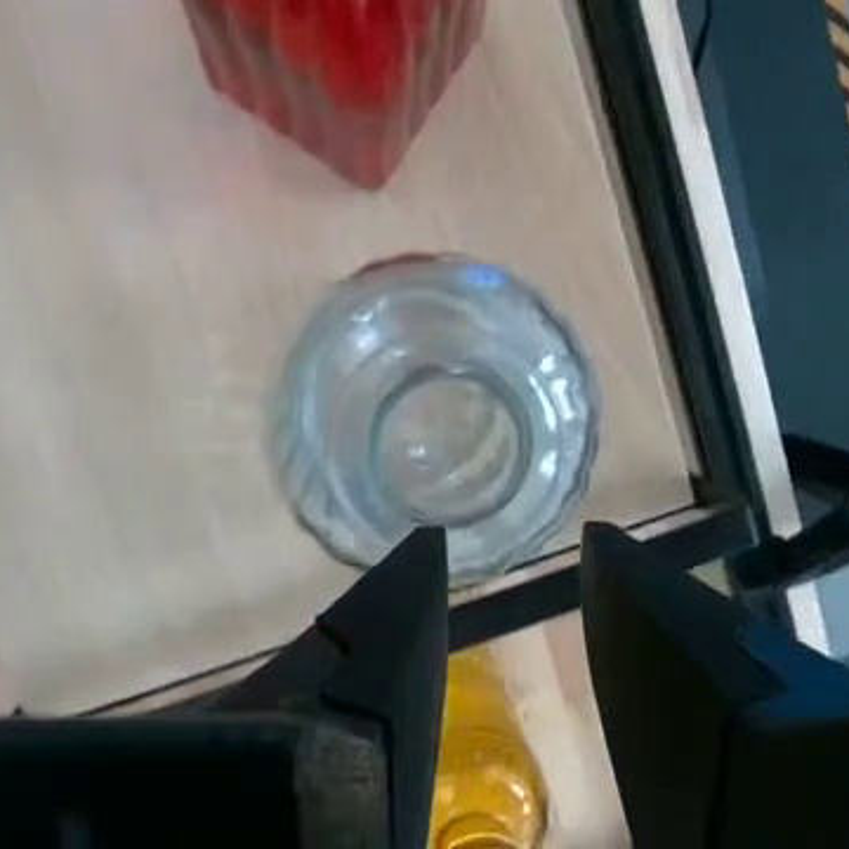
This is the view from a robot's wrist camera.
<question>distance from fingertips to the red vase at pixel column 338, row 67 (mm)? Number only.</question>
<answer>91</answer>
<question>Is the gap between the fingertips and the yellow vase at pixel column 489, row 786 smaller than 400 mm? Answer yes or no.</question>
<answer>yes</answer>
